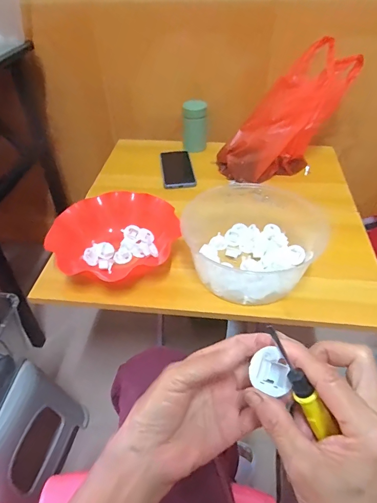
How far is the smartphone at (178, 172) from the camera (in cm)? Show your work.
Edges: (178, 151), (178, 188)
Physical size parallel to the image plane ≈ 9.3 cm
Size in the image = 188 - 151 = 37 px
Focal length ≈ 350 px
Depth = focal length × physical size / size in the image = 350 × 9.3 / 37 = 88.0 cm
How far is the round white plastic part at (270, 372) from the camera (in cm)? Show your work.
Edges: (274, 346), (274, 398)
Physical size parallel to the image plane ≈ 3.7 cm
Size in the image = 398 - 346 = 52 px
Depth = focal length × physical size / size in the image = 350 × 3.7 / 52 = 24.9 cm
